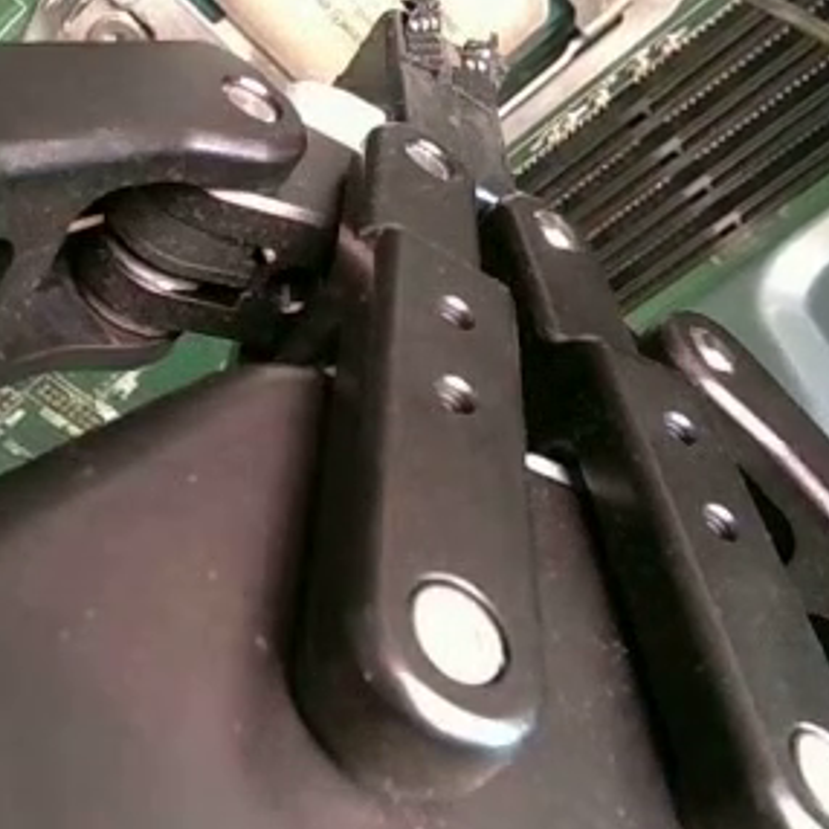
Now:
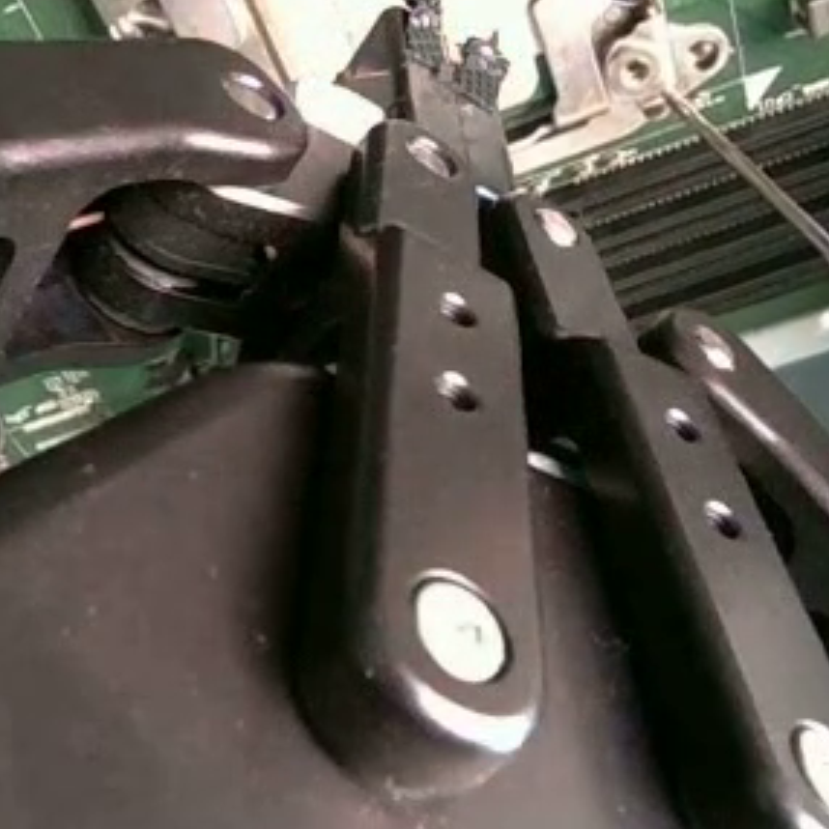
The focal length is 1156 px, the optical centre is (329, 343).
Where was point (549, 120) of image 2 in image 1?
[576, 33]
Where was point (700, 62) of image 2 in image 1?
out of view
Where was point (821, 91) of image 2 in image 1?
out of view
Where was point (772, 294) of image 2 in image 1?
out of view
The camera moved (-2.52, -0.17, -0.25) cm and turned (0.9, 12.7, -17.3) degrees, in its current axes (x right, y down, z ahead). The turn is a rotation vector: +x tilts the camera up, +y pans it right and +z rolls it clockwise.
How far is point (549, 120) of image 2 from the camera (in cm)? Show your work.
Match in image 1: (576, 33)
Lens distortion: small
Without the rotation = (576, 33) rotated by (-0.9, -12.7, 17.3) degrees = (395, 108)
Disparity in x = 395 − 549 = -154 px
Pixels from centre = 395 − 329 = 66 px
Depth = (focal length × move right − pixels from centre × move ahead) ÷ disparity = (1156 × (-2.52) − 66 × (-0.25)) ÷ (-154) = (-2913.12 − (-16.5)) ÷ (-154) = -2896.62 ÷ (-154) = 18.8 cm
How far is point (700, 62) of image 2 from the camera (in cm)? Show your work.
Match in image 1: out of view, so can't triangulate
Depth by eye ≈ 19.3 cm
